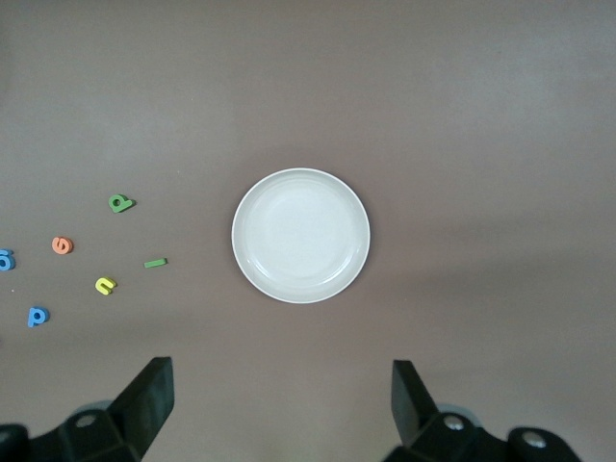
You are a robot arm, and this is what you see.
The depth of the spot at (93, 79) is 517 millimeters.
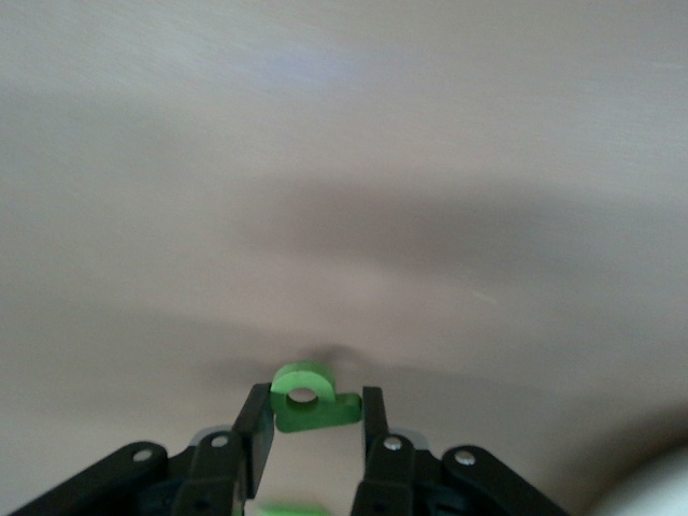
The depth of the spot at (306, 216) is 165 millimeters.
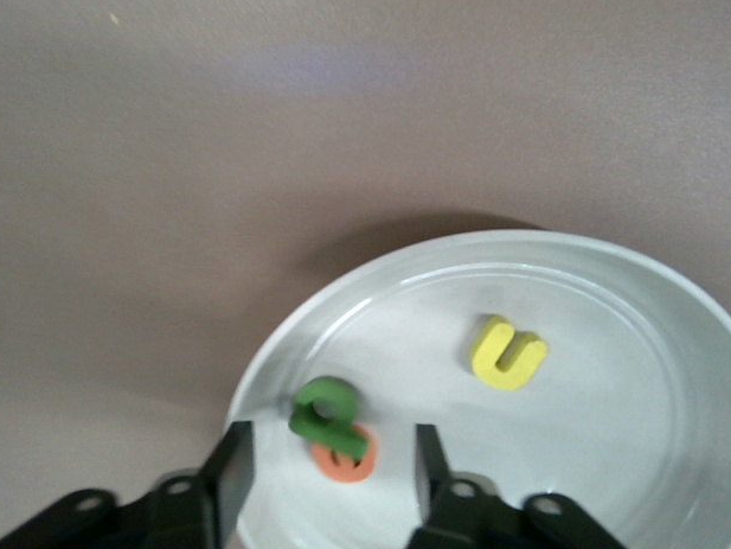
The depth of the spot at (199, 451) is 200 millimeters.
